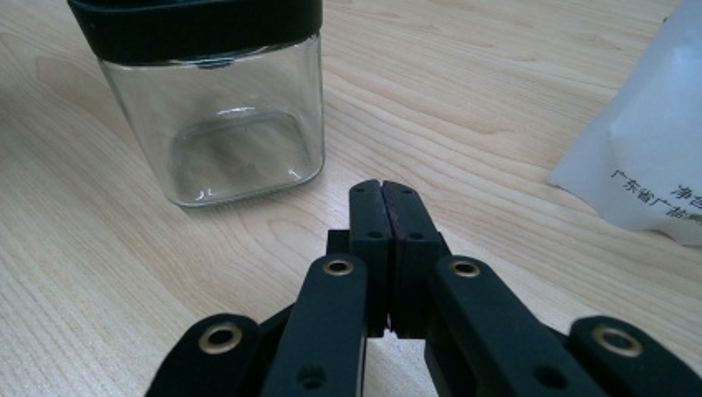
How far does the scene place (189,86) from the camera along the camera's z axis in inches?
4.08

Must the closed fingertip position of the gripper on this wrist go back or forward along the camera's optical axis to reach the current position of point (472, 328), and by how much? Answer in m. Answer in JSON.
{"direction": "back", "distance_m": 0.057}

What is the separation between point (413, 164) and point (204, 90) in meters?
0.106

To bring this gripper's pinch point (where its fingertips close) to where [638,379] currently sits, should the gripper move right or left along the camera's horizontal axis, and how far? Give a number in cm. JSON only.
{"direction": "right", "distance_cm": 3.0}

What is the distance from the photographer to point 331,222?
154 mm

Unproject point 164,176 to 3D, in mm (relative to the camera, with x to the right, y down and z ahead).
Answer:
(-70, -8, 135)

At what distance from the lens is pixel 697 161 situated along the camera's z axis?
0.124 metres

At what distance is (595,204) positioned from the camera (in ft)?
0.527

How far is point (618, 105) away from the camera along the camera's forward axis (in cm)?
13.8

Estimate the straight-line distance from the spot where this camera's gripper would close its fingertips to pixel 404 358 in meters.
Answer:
0.047

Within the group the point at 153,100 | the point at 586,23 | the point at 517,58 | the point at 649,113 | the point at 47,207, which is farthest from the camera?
the point at 586,23

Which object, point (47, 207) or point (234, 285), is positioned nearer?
point (234, 285)

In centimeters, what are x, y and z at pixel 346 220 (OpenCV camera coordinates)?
(-0.2, 1.0, 15.5)

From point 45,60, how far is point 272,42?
0.774 ft

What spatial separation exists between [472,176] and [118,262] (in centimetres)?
15.8

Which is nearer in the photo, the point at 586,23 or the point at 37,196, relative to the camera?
the point at 37,196

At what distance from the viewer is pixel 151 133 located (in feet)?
0.376

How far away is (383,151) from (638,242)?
11.9 centimetres

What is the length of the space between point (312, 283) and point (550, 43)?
0.297 m

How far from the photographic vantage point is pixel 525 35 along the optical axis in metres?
0.286

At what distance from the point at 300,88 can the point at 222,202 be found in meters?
0.064

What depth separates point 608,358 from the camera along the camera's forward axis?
52 mm

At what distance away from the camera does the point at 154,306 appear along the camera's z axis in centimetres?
12.7

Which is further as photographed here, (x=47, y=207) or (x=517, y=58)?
(x=517, y=58)

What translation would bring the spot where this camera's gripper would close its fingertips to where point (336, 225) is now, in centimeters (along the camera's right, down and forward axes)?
(-1.5, 0.5, 4.1)

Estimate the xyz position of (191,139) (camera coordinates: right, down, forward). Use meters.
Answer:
(-0.054, -0.020, 0.122)

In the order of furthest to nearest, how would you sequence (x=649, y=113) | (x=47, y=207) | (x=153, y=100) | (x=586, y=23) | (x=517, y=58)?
(x=586, y=23), (x=517, y=58), (x=47, y=207), (x=649, y=113), (x=153, y=100)
